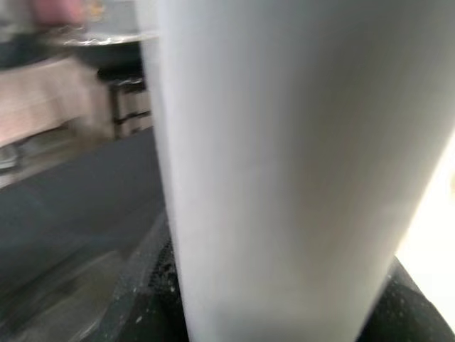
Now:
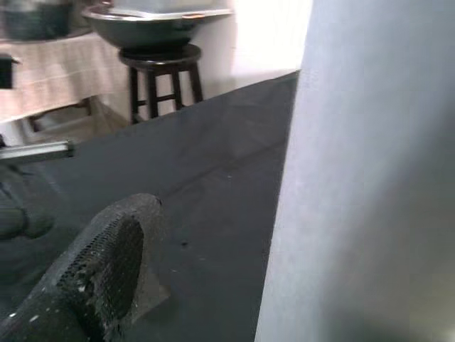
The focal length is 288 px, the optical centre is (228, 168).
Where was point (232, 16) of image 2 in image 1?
hidden
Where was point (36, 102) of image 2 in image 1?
[18, 129]
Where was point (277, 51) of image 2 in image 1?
hidden
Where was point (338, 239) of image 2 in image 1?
moved
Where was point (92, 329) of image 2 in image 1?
on the gripper
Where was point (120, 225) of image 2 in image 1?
on the gripper
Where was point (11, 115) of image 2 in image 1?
out of view
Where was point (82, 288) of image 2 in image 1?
on the gripper
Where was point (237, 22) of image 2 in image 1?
hidden
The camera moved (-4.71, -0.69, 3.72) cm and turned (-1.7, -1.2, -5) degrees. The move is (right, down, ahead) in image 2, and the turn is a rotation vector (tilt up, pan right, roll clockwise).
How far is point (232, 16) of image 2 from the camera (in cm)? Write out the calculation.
Same point in image 1: hidden, so can't triangulate
Depth ≈ 92.2 cm
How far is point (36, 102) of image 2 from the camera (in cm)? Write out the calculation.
Same point in image 1: (18, 129)
Lens distortion: small
Corrected for the turn = (18, 129) rotated by (1.7, 1.2, 5) degrees = (31, 103)
Parallax in x = 31 − 36 = -5 px, too small to triangulate
Depth ≈ 88.3 cm
